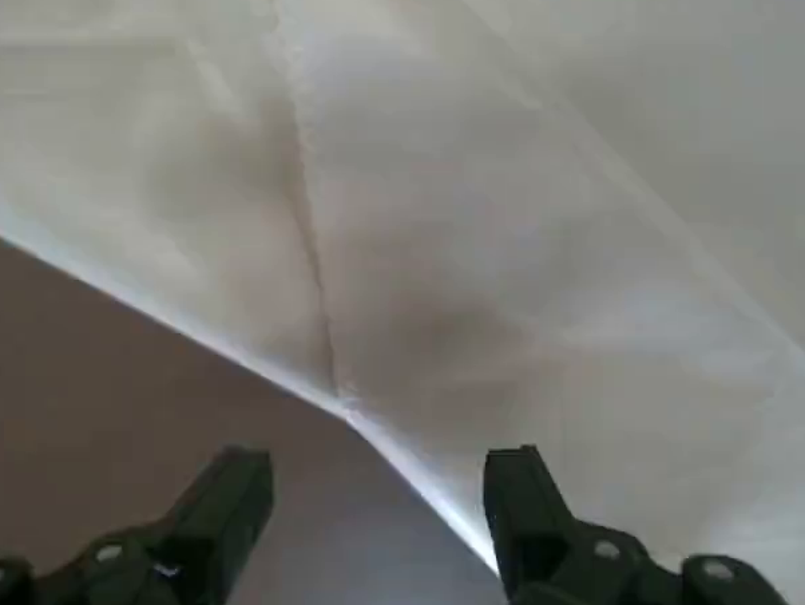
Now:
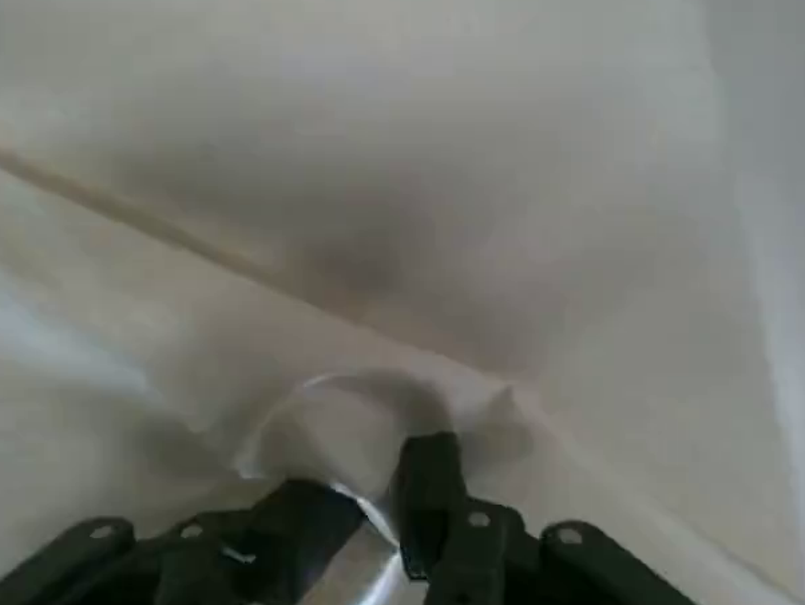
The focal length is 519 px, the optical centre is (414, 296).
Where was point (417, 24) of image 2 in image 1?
out of view
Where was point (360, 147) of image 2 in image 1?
out of view
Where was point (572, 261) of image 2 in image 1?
out of view
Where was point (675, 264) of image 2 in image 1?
out of view
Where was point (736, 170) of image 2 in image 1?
out of view
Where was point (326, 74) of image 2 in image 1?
out of view
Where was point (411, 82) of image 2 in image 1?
out of view
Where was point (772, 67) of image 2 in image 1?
out of view
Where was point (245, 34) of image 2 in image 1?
out of view
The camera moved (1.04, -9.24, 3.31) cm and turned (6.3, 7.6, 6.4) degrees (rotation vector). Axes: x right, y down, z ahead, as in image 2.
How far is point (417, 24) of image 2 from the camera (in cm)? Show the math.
Match in image 1: out of view, so can't triangulate
Depth ~ 13.1 cm
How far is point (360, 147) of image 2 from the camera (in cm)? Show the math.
Match in image 1: out of view, so can't triangulate
Depth ~ 13.5 cm
